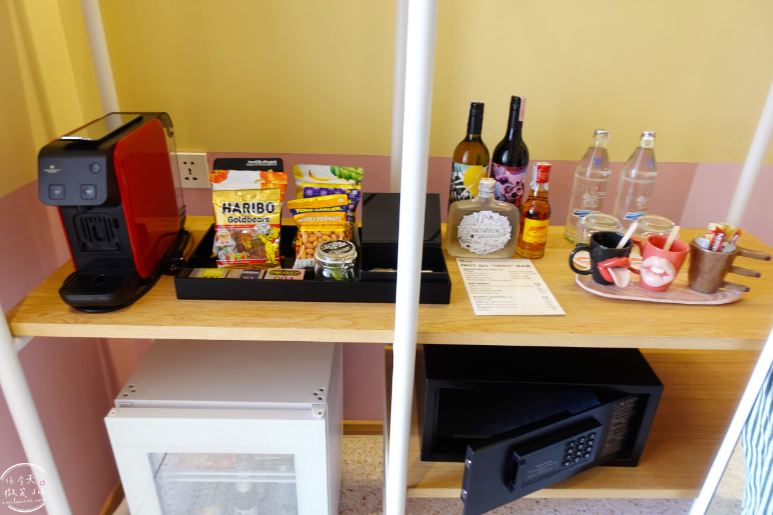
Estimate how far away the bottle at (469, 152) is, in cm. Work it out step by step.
Edge pixels: (476, 101), (467, 199)
Physical size: about 20.4 cm
Apparent size = sqrt((476 - 467)^2 + (199 - 101)^2) = 98 px
Focal length: about 520 px
Depth = focal length * physical size / apparent size = 520 * 20.4 / 98 = 108.2 cm
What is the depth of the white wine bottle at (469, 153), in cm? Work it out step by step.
Edge pixels: (476, 101), (466, 199)
Physical size: about 20.4 cm
Apparent size = sqrt((476 - 466)^2 + (199 - 101)^2) = 99 px
Depth = focal length * physical size / apparent size = 520 * 20.4 / 99 = 107.2 cm
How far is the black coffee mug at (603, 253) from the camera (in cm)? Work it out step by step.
Edge pixels: (572, 270), (638, 270)
Physical size: about 11.9 cm
Apparent size = 638 - 572 = 66 px
Depth = focal length * physical size / apparent size = 520 * 11.9 / 66 = 93.8 cm
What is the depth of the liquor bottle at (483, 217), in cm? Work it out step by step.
Edge pixels: (483, 177), (483, 258)
Physical size: about 16.1 cm
Apparent size = 258 - 177 = 81 px
Depth = focal length * physical size / apparent size = 520 * 16.1 / 81 = 103.4 cm
